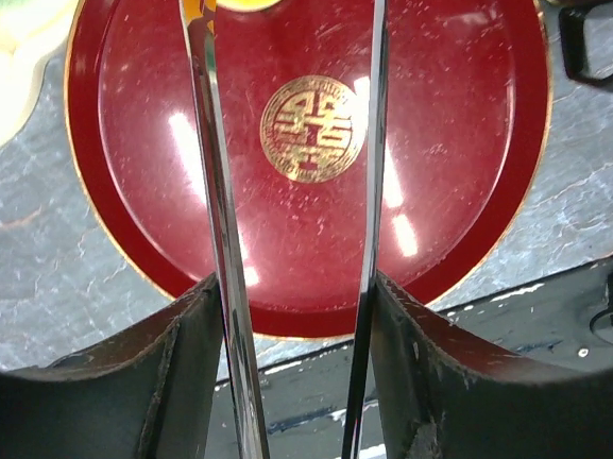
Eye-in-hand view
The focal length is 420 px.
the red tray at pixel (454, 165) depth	296 mm
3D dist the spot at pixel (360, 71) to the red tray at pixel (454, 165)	94 mm
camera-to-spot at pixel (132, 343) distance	85 mm
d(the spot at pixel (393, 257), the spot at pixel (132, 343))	255 mm
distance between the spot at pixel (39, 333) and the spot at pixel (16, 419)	339 mm
